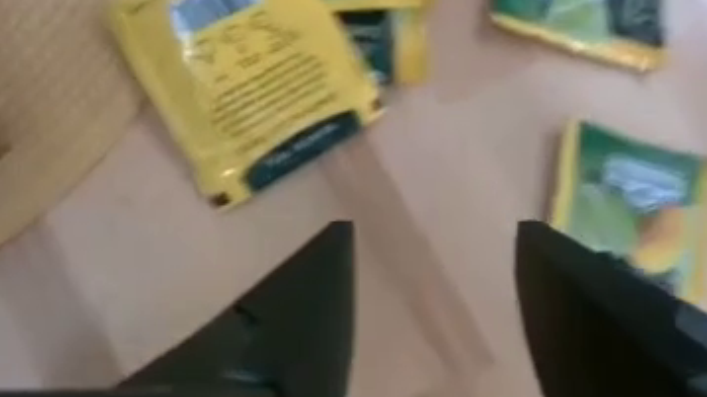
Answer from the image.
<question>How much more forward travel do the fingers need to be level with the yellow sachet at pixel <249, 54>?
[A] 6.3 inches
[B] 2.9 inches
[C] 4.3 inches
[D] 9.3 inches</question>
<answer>C</answer>
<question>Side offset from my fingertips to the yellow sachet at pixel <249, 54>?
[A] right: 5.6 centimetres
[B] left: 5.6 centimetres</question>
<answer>B</answer>
